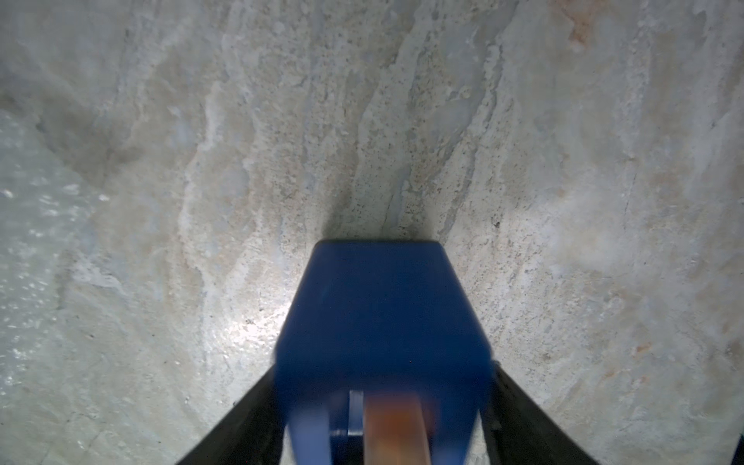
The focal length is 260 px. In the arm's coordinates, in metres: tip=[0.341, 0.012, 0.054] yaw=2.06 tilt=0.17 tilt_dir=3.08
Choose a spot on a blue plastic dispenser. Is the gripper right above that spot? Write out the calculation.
Blue plastic dispenser: at (382, 322)
Where the gripper would land: (371, 297)
Gap right in the image: about 0.000 m
Gap up in the image: about 0.028 m, ignoring height (the point only appears below the landing spot because of the viewpoint)
Image right, in the arm's axes = (cos(yaw), sin(yaw)) = (cos(2.06), sin(2.06)) = (-0.470, 0.883)
Image up, in the arm's axes = (-sin(yaw), cos(yaw)) = (-0.883, -0.470)
Move = gap right * image right + gap up * image up = 0.000 * (-0.470, 0.883) + 0.028 * (-0.883, -0.470) = (-0.025, -0.013) m
Goal = tip + move = (0.341, 0.012) + (-0.025, -0.013) = (0.316, -0.001) m
Length of the move = sqrt((-0.025)^2 + (-0.013)^2) = 0.028 m
Lined up (within 0.02 m)? 0.028 >= 0.02, so no
